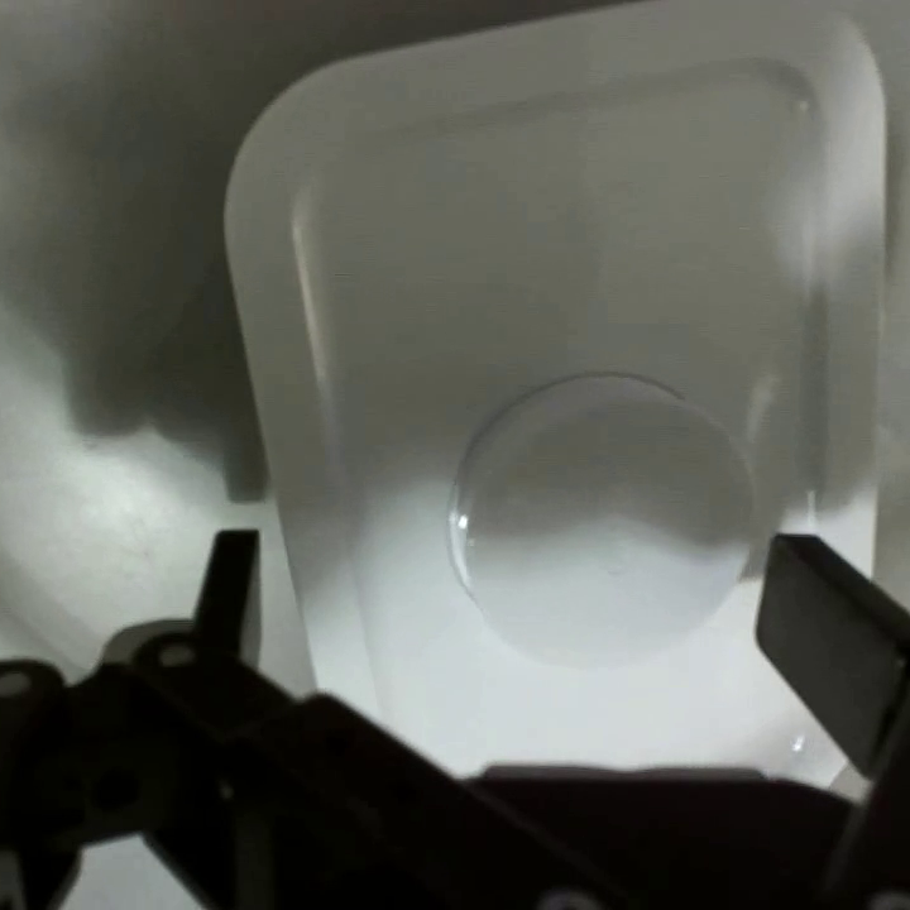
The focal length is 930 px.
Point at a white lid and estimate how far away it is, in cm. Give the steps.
Pixel: (573, 329)
Edges: (250, 376), (877, 391)
Size in pixels = √((877 - 250)² + (391 - 376)²) = 627 px
Actual size ≈ 12.7 cm
Distance = focal length · actual size / size in pixels = 930 · 12.7 / 627 = 18.8 cm
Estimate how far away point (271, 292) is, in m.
0.167
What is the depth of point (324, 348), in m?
0.173
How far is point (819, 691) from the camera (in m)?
0.141
